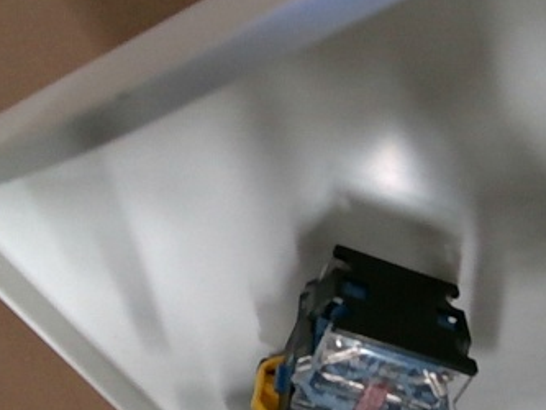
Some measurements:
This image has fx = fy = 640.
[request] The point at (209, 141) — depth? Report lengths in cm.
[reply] around 13.7 centimeters
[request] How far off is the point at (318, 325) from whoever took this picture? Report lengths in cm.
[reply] around 13.4 centimeters
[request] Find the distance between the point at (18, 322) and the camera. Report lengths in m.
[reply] around 0.283 meters
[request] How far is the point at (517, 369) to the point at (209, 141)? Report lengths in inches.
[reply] around 4.0 inches
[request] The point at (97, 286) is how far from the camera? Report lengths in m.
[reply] around 0.163 meters
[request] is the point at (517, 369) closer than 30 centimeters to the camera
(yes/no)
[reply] yes
